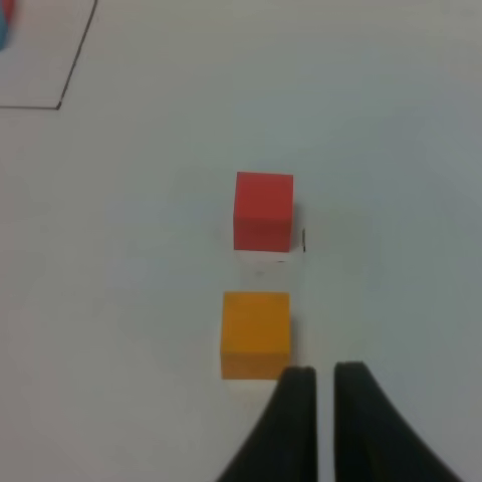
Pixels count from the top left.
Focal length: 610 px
the red cube at (x=262, y=218) horizontal side vs hand ... Left
the red cube at (x=262, y=218) ahead of fingertips along the tool axis ... 28.4 cm
axial distance tip to the orange cube at (x=255, y=323) ... 21.4 cm
the orange cube at (x=255, y=323) lateral position vs fingertips ... Left by 2.2 cm
